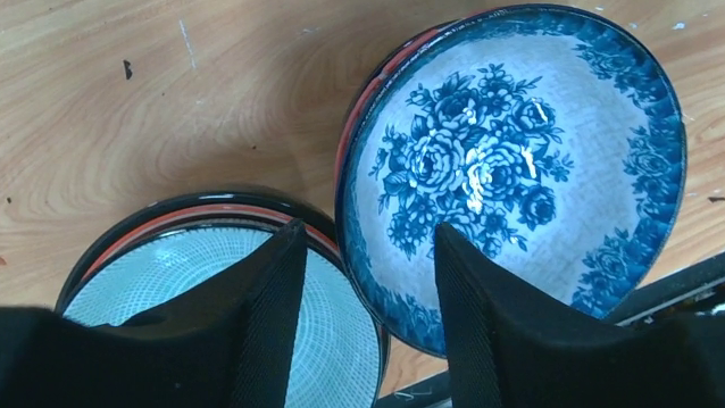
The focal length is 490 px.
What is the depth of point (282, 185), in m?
0.24
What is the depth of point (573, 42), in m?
0.15
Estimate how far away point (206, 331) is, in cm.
6.5
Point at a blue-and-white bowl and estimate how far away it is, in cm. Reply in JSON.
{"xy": [517, 143], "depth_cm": 19.7}
